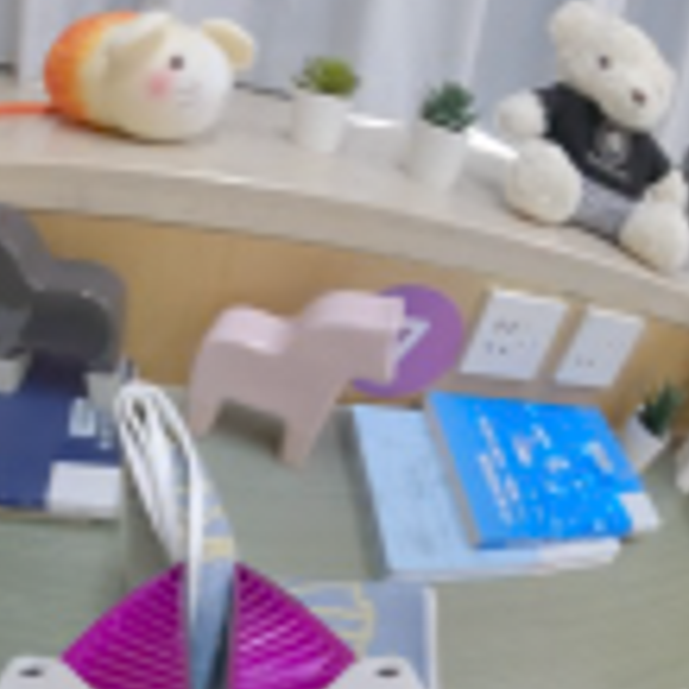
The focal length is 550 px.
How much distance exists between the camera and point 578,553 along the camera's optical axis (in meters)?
0.43

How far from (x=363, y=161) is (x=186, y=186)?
203 millimetres

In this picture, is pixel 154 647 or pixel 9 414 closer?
pixel 154 647

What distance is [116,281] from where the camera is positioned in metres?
0.37

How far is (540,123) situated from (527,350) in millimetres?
221

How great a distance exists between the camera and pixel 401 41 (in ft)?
2.39

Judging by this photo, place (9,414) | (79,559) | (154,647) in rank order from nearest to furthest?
(154,647) < (79,559) < (9,414)

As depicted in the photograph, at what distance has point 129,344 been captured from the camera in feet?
1.43

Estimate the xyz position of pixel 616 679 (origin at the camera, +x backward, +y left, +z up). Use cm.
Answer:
(-34.2, -24.5, -26.1)

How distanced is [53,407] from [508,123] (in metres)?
0.48

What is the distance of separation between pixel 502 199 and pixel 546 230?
64 millimetres

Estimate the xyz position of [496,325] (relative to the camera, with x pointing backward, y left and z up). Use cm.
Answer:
(-48.8, -13.9, 1.7)

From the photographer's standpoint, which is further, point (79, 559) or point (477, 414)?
point (477, 414)

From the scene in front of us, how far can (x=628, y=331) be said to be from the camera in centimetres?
52.5

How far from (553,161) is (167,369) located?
15.75 inches

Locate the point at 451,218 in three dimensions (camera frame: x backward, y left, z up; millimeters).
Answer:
(-439, -91, 101)

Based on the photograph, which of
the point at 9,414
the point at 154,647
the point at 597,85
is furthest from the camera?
the point at 597,85

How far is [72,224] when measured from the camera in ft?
1.22

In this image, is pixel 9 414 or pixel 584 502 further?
pixel 584 502

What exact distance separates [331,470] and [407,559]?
4.18 inches

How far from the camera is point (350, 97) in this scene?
49.5 cm

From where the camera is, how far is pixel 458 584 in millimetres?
388

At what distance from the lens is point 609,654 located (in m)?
0.36
